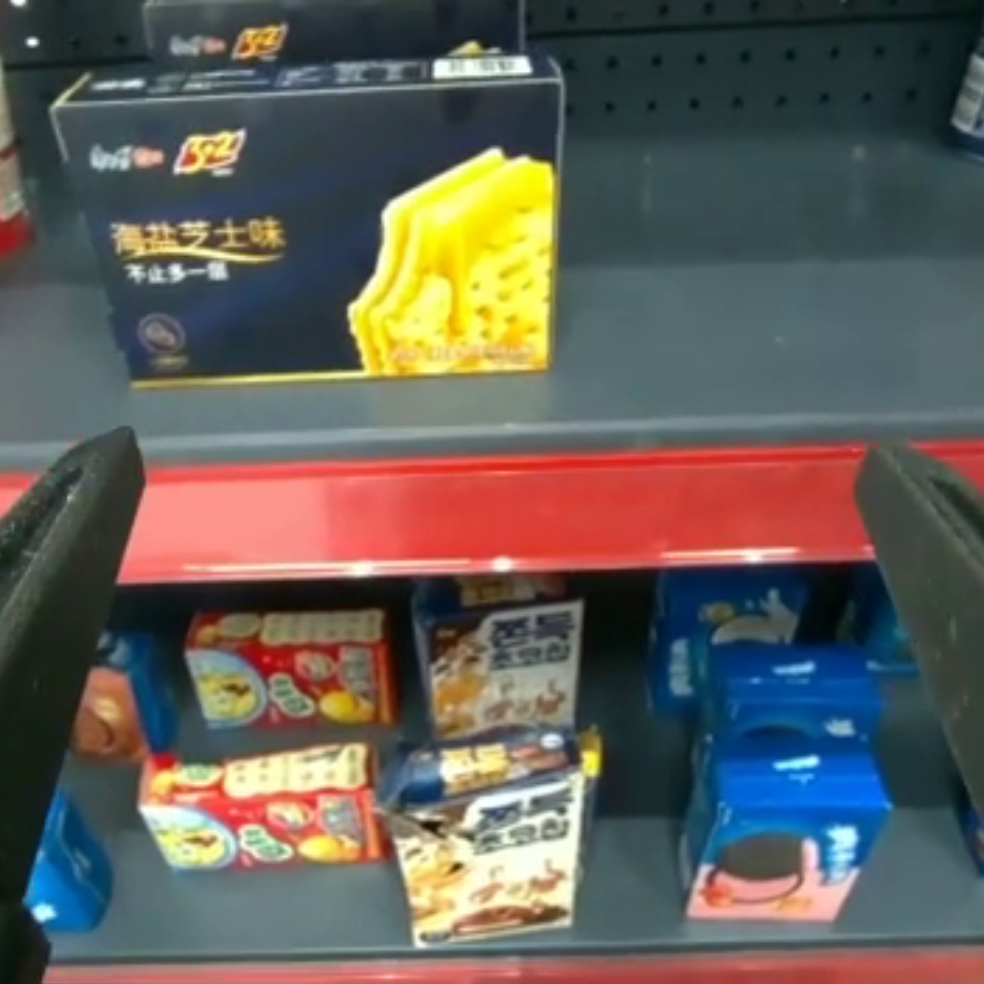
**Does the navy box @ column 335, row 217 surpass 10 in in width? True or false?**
False

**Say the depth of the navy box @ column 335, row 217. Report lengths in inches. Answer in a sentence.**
The navy box @ column 335, row 217 is at a depth of 12.5 in.

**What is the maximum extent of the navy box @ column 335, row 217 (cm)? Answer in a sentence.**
A ruler laid along the navy box @ column 335, row 217 would read about 16.7 cm.

